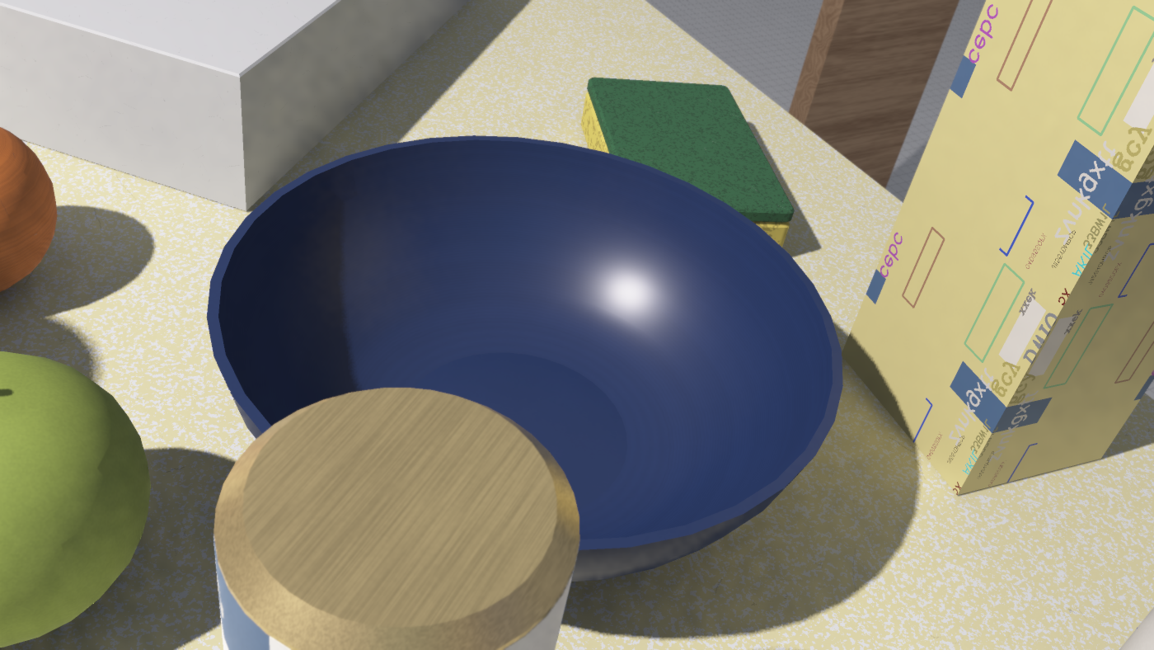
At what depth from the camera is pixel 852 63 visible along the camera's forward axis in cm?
158.8

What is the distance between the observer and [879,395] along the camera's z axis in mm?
398

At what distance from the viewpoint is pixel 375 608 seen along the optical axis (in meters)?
0.143

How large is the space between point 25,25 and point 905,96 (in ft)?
4.930

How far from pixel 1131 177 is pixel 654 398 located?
15.9 centimetres

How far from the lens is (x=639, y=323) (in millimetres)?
388

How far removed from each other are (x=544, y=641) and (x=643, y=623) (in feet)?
0.518

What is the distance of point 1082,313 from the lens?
32.2cm

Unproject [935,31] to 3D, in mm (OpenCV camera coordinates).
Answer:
(538, -440, 1641)

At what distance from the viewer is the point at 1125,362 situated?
0.352 meters

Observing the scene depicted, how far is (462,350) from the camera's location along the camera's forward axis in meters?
0.379

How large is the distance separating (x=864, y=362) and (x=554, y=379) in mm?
117

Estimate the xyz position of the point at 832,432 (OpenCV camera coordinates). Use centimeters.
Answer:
(9.0, 3.8, 38.3)

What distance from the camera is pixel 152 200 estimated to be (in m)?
0.425

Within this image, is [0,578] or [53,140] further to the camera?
[53,140]

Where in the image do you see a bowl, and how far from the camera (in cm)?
(544, 325), 39.2 cm

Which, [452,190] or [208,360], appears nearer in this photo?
[208,360]

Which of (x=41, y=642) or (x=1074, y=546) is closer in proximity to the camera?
(x=41, y=642)
